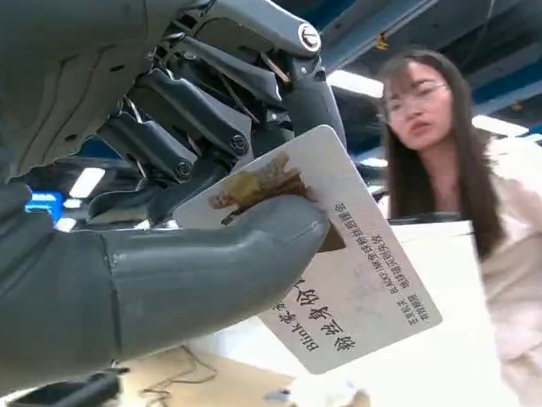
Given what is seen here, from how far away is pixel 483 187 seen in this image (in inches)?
26.24

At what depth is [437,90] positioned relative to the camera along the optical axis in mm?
681

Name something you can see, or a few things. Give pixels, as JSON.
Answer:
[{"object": "white card", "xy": [362, 287]}]

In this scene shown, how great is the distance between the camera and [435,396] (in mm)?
354

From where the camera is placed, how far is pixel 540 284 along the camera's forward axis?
2.195ft
